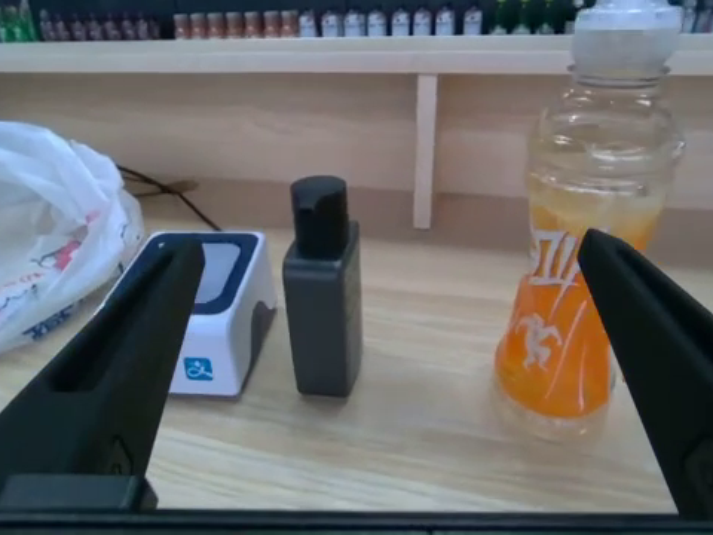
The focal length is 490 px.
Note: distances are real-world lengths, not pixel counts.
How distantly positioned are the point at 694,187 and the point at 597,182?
0.397m

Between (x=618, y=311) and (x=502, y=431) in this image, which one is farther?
(x=502, y=431)

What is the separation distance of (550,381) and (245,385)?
196 mm

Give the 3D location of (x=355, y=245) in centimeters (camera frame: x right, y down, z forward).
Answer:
(0.0, -1.3, 29.0)

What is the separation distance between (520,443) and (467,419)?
0.034 meters

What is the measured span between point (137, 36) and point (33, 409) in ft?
7.689

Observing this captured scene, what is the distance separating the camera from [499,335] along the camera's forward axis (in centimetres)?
36.8

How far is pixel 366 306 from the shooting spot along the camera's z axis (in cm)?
41.0

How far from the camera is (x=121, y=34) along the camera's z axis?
2.025 m

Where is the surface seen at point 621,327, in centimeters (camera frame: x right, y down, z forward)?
(5.8, 1.3, 10.6)

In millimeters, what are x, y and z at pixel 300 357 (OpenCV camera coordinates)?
(-34, 55, 298)

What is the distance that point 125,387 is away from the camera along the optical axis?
0.082 metres

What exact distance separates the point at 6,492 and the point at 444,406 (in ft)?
0.918

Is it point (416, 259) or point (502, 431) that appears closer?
point (502, 431)

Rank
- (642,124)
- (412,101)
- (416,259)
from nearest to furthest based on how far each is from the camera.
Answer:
1. (642,124)
2. (416,259)
3. (412,101)

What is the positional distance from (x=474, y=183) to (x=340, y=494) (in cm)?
41.0

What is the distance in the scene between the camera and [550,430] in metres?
0.279

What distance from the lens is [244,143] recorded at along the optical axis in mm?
651

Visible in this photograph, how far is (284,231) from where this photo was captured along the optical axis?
542 millimetres

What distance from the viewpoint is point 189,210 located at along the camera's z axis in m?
0.601

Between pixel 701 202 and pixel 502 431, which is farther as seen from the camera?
pixel 701 202

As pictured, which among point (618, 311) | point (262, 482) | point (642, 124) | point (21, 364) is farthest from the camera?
point (21, 364)

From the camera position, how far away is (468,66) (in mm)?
426
